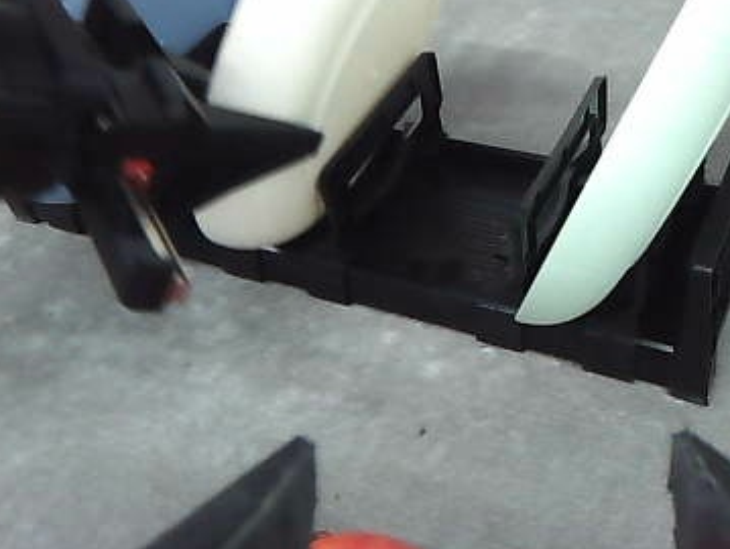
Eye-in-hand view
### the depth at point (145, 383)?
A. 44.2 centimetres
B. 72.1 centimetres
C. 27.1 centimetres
A.

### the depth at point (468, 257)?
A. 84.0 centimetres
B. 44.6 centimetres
B.

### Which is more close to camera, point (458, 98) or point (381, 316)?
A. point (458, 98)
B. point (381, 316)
B.

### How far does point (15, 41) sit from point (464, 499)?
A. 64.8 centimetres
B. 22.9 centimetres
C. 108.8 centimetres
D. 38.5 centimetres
B.

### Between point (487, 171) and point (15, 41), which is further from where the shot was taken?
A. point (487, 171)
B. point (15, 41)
A.

